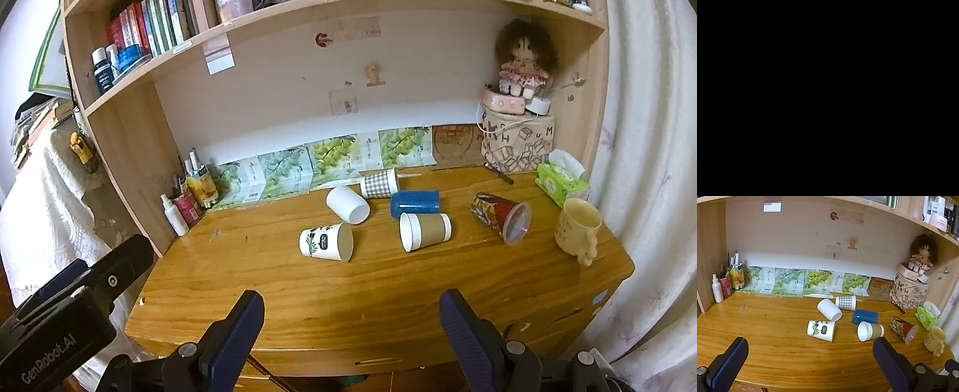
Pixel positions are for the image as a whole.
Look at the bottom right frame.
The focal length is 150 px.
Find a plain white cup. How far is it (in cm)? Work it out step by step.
Position in the image: (829, 309)
Endpoints: (820, 301), (839, 318)
Apparent span = √((839 − 820)² + (318 − 301)²) = 25 px
Physical span ≈ 10.3 cm
Depth = focal length × physical span / apparent span = 150 × 10.3 / 25 = 61.8 cm
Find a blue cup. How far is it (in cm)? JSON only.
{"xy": [865, 317], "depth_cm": 54.6}
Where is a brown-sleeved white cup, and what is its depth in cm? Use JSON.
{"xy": [870, 331], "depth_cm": 47.1}
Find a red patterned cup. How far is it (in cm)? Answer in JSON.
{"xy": [904, 329], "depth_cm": 48.5}
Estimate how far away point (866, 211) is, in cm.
58.6
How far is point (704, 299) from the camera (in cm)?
52.0
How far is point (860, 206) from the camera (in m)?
0.58
